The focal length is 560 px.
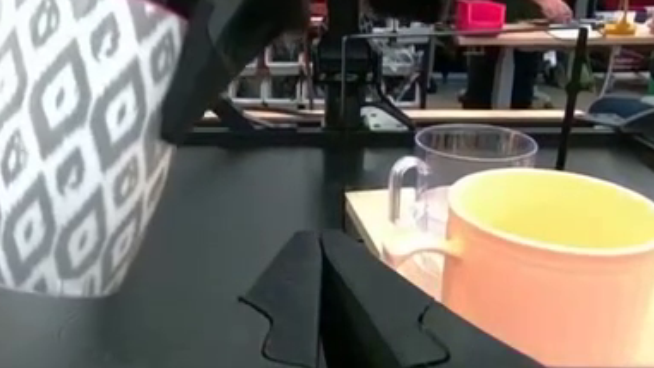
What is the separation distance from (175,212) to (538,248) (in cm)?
40.8

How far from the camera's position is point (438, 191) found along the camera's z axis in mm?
345

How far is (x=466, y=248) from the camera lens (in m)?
0.238

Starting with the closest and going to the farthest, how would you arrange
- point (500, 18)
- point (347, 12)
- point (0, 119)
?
point (0, 119) → point (347, 12) → point (500, 18)

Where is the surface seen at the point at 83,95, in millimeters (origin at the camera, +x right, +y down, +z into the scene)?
(-81, -29, 175)

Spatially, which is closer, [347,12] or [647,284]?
[647,284]

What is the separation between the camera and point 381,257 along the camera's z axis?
15.19 inches

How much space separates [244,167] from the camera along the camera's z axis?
675mm

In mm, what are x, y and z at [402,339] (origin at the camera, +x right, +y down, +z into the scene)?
(8, 18, 66)

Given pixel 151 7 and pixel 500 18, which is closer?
pixel 151 7

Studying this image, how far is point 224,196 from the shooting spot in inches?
23.30

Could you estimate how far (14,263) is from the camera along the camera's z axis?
18.0cm

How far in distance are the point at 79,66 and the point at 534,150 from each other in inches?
10.59

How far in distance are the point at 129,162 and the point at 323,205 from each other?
393 mm

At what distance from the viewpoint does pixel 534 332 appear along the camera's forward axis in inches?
9.17

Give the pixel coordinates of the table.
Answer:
[589,38]

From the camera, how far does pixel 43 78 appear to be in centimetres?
17.0

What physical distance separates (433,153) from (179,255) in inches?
9.79
